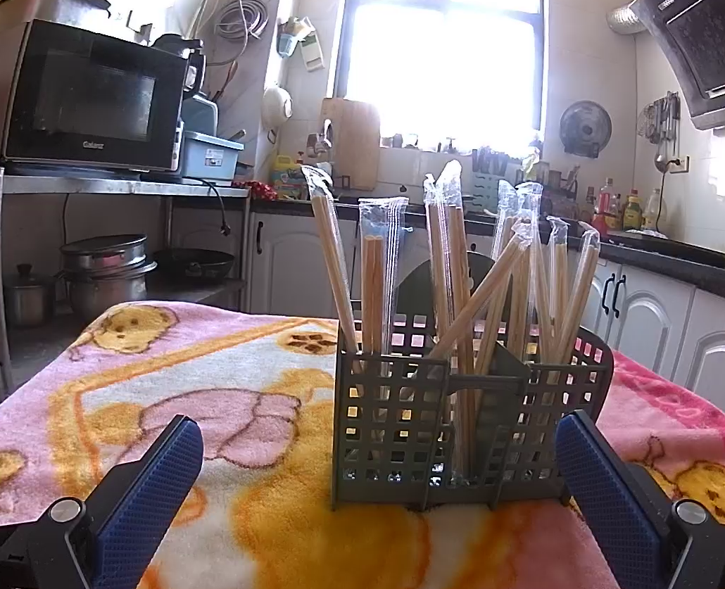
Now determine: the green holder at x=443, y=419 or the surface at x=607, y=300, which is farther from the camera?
The more distant is the surface at x=607, y=300.
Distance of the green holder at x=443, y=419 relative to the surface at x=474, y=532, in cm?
Around 7.8 centimeters.
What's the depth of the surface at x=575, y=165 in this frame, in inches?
Roughly 78.0 inches from the viewpoint.
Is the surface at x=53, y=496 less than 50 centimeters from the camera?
Yes.
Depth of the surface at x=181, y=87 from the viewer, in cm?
81.0 centimeters.
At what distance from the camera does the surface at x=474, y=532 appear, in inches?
Looks like 9.3 inches.
